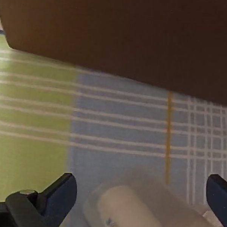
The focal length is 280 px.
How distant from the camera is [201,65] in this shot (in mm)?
157

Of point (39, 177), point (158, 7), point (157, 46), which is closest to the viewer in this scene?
point (158, 7)

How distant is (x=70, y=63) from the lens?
0.201 meters

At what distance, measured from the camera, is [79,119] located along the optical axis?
193 mm

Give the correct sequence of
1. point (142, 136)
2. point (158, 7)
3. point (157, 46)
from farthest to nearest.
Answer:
point (142, 136) > point (157, 46) > point (158, 7)

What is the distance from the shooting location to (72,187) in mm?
128

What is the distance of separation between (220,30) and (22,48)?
0.441ft

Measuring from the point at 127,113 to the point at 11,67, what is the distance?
0.091 meters

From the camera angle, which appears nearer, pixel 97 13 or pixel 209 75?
pixel 97 13

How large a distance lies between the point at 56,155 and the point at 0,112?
0.049 metres

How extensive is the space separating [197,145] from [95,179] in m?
0.081

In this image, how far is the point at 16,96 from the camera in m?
0.188

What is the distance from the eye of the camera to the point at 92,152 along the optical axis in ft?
0.618

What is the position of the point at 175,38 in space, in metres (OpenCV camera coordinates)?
(0.031, -0.038, 0.137)

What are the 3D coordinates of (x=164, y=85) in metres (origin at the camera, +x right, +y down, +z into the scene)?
(0.037, -0.020, 0.202)

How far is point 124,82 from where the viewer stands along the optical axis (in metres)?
0.205

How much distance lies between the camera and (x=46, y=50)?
185 millimetres

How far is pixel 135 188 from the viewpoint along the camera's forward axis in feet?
0.615

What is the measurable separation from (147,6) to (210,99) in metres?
0.113

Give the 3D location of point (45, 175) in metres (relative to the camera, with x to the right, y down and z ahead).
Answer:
(-0.045, 0.040, 0.179)

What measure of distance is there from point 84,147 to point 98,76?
0.172 ft

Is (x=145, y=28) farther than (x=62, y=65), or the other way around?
(x=62, y=65)

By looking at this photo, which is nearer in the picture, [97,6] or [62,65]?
[97,6]
